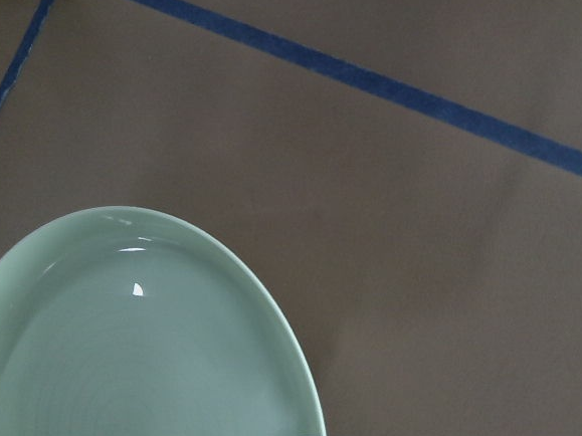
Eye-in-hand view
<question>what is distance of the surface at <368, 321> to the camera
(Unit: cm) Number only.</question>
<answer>23</answer>
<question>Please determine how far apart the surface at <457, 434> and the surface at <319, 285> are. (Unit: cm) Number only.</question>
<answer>9</answer>
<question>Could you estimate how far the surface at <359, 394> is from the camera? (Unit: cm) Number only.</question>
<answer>22</answer>
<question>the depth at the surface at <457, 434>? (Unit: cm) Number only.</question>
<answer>21</answer>
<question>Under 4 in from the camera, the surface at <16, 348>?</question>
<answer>No.</answer>
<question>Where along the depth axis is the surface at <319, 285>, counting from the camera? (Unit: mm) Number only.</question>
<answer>233</answer>
